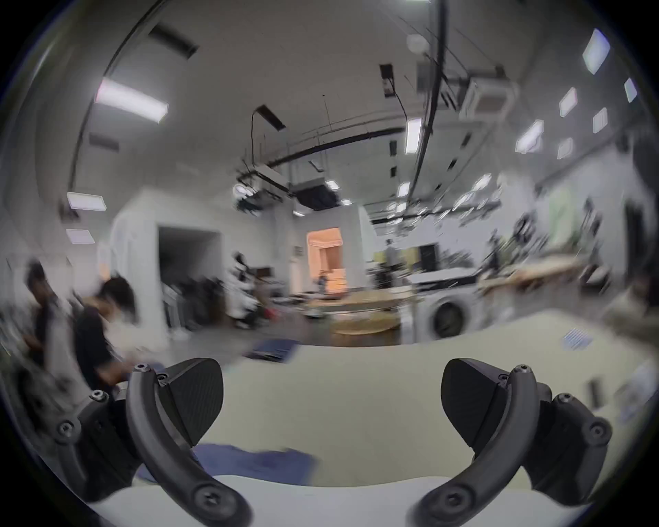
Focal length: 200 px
> Which is closer: the spot at pixel column 241, row 301, the spot at pixel column 348, row 395? Tell me briefly.
The spot at pixel column 348, row 395, it seems.
> Given the spot at pixel column 476, row 318 and the spot at pixel column 239, row 222, return the one farther from the camera. Tell me briefly.
The spot at pixel column 239, row 222 is deeper.
> Depth to the spot at pixel column 477, row 324, please. Measure in m. Tell me briefly.
About 1.3 meters from the camera.
> Which is at less depth: the spot at pixel column 166, row 347 or the spot at pixel column 293, row 364? Tell me briefly.
That would be the spot at pixel column 293, row 364.
